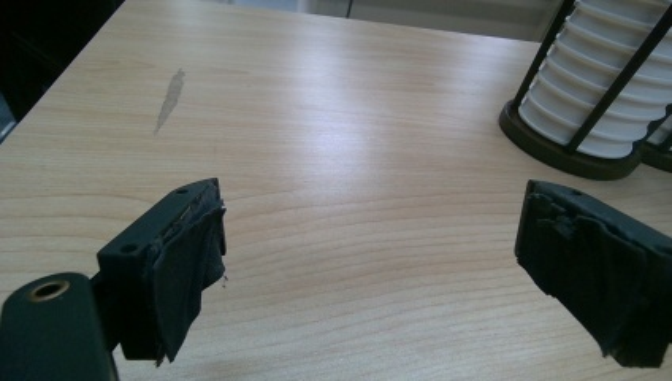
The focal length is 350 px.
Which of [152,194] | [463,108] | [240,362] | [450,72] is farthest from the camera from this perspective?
[450,72]

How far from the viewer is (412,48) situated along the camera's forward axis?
1.362ft

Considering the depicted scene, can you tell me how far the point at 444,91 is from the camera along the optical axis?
13.01 inches

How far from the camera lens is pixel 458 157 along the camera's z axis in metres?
0.245

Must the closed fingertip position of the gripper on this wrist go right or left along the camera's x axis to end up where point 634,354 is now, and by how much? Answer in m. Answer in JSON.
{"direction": "right", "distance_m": 0.051}

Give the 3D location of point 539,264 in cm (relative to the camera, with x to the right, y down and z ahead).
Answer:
(5.6, 2.0, 9.3)

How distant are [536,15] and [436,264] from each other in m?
1.988

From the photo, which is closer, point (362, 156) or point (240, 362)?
point (240, 362)

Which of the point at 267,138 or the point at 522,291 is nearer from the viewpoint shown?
the point at 522,291

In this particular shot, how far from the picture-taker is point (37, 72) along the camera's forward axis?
1.120 metres

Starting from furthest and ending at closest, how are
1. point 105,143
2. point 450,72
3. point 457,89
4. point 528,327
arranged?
point 450,72
point 457,89
point 105,143
point 528,327

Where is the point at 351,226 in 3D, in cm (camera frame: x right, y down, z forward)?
(0.8, 1.8, 17.8)

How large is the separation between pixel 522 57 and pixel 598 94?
0.278 meters

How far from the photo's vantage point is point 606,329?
7.3 cm

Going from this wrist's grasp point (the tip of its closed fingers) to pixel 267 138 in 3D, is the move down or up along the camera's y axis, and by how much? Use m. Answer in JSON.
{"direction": "up", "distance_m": 0.041}

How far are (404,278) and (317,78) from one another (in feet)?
0.678

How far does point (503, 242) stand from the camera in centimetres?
18.8

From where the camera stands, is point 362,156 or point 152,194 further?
point 362,156

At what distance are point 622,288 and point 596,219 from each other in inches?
0.58

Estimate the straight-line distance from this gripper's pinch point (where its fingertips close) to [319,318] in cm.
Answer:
5.3

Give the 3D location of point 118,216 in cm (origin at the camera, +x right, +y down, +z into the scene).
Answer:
(-10.1, 1.2, 15.9)

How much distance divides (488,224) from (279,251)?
0.120 m

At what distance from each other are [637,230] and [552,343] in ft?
0.327

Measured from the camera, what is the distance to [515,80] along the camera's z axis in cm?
39.2

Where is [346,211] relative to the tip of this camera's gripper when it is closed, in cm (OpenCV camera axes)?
(-0.4, 0.4, 7.2)

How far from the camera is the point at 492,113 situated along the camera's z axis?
311 millimetres

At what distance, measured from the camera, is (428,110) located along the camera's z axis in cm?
29.4
